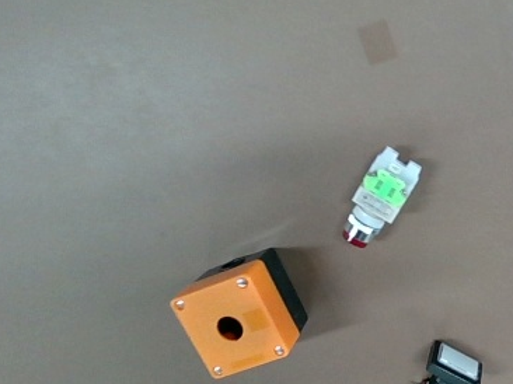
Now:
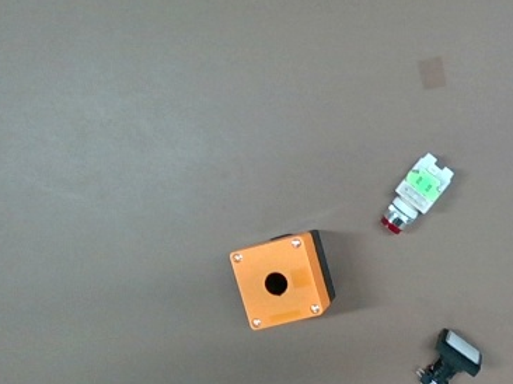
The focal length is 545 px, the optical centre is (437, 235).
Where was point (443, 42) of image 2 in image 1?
[386, 0]
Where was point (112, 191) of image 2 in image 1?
[31, 230]
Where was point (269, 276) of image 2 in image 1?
[221, 321]
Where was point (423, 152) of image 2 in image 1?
[381, 145]
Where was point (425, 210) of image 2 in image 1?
[392, 218]
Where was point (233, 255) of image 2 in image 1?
[174, 302]
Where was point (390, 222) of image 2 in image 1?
[352, 236]
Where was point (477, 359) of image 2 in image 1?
[476, 374]
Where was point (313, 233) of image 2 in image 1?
[267, 257]
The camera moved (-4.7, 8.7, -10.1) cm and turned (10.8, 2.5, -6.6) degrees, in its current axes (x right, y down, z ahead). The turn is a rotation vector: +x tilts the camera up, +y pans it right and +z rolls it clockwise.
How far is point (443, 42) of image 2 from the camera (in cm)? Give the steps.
Match in image 1: (386, 0)
Lens distortion: small
Without the rotation = (386, 0) rotated by (-10.8, -2.5, 6.6) degrees = (386, 108)
Parallax in y = 108 - 42 = 66 px
Pixels from centre = 108 - 235 = -127 px
Depth = (focal length · move down - pixels from centre · move ahead) / parallax = (545 · 8.7 - (-127) · (-10.1)) / 66 = (4741.5 - 1282.7) / 66 = 3458.8 / 66 = 52.4 cm
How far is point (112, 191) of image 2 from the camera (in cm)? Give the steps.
Match in image 1: (31, 230)
Lens distortion: too large to triangulate
Estimated depth ≈ 55.8 cm
